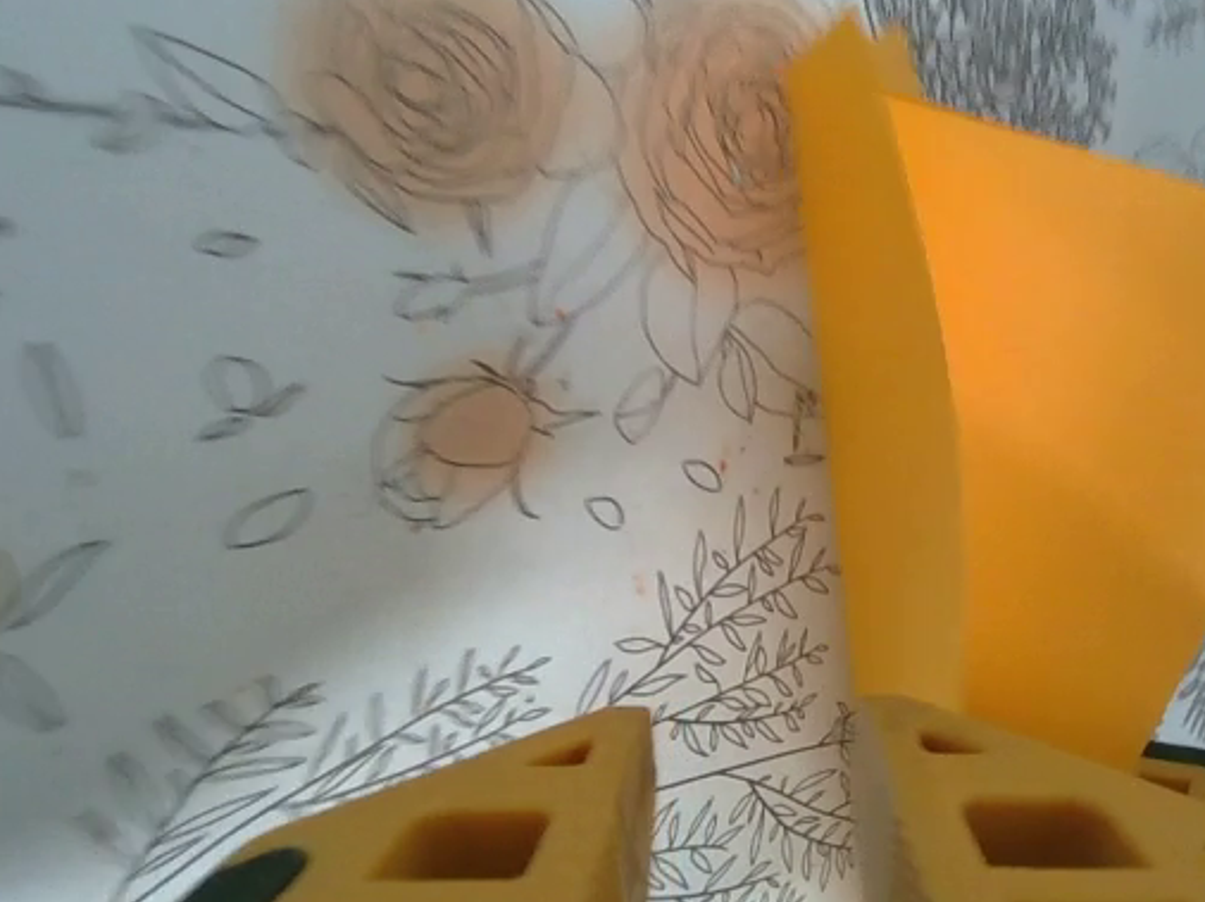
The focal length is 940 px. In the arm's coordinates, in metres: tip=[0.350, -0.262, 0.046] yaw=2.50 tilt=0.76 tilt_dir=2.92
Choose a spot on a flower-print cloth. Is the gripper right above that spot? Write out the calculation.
Flower-print cloth: pixel (403, 434)
Where the gripper would land: (576, 641)
Gap right in the picture ~ -0.020 m
Gap up in the picture ~ 0.030 m
Picture right, in the arm's axes = (cos(yaw), sin(yaw)) = (cos(2.50), sin(2.50)) = (-0.801, 0.598)
Picture up, in the arm's axes = (-sin(yaw), cos(yaw)) = (-0.598, -0.801)
Move = gap right * picture right + gap up * picture up = -0.020 * (-0.801, 0.598) + 0.030 * (-0.598, -0.801) = (-0.002, -0.036) m
Goal = tip + move = (0.350, -0.262) + (-0.002, -0.036) = (0.348, -0.298) m
Length of the move = sqrt((-0.002)**2 + (-0.036)**2) = 0.036 m
Lined up (within 0.02 m)? 0.036 >= 0.02, so no
